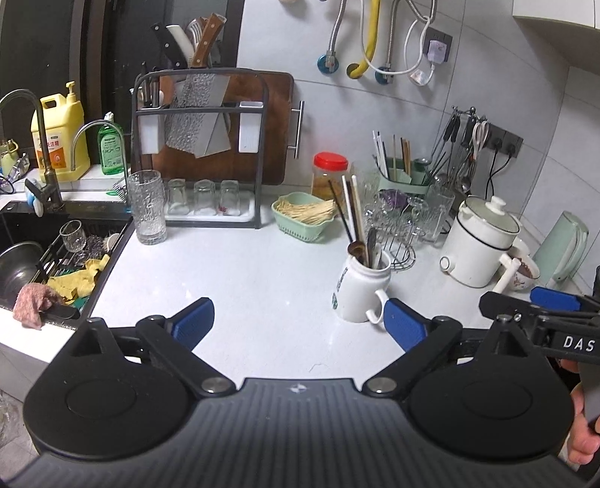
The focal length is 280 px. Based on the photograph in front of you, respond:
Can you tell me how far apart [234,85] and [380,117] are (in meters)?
0.409

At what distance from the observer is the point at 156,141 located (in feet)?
1.743

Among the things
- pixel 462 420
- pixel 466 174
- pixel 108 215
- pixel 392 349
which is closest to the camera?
pixel 462 420

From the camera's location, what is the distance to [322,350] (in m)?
0.444

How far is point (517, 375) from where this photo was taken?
0.173 ft

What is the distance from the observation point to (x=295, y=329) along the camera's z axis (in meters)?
0.473

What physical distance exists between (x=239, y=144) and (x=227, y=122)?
2.25 inches

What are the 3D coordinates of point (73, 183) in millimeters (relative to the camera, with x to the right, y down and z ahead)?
(-769, -197, 711)

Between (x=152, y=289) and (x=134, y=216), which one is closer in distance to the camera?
(x=152, y=289)

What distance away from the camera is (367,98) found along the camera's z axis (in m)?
0.684

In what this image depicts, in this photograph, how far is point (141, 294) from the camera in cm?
47.2

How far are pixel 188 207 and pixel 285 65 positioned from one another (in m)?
0.444

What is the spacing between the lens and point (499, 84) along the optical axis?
650mm

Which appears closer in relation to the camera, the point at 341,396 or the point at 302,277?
the point at 341,396

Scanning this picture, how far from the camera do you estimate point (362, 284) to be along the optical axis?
1.472 ft

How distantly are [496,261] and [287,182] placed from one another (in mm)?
618

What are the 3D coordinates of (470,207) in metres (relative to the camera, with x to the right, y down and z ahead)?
(0.398, -0.082, 0.569)

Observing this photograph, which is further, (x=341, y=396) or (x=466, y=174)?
(x=466, y=174)

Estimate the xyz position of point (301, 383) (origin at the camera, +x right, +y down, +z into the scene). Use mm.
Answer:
(0, 34, 62)

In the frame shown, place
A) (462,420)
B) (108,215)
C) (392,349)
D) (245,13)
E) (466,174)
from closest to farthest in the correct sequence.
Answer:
(462,420)
(392,349)
(245,13)
(108,215)
(466,174)

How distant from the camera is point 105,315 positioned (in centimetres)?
41.3

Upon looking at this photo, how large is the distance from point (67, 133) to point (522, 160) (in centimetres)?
162.7

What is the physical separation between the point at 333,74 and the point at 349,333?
2.033 feet
